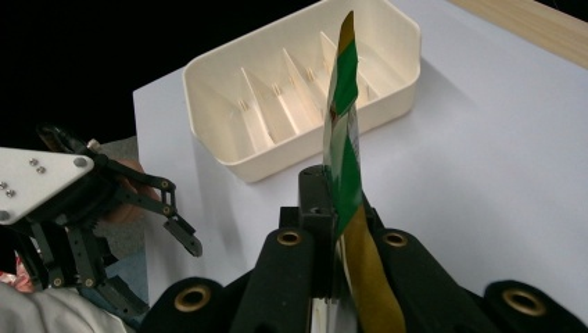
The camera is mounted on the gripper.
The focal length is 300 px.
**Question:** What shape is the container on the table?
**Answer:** It is an open rectangular box with rounded corners.

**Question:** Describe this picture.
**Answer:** A black gripper holds a thin green, gold and white packet over a white table with an empty cream divided container on it, while another robot arm with a white panel reaches in from the left.

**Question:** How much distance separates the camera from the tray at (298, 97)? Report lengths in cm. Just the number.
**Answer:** 39.9

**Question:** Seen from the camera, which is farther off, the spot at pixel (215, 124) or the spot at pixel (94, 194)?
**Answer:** spot at pixel (215, 124)

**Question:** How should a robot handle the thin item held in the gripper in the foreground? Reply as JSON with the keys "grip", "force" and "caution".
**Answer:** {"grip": "pinch it between the two fingers across its thin side", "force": "gentle but firm enough that it does not slip", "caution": "avoid squeezing hard or bending it, as it may crease or tear"}

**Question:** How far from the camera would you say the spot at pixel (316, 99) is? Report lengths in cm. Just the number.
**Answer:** 38.7

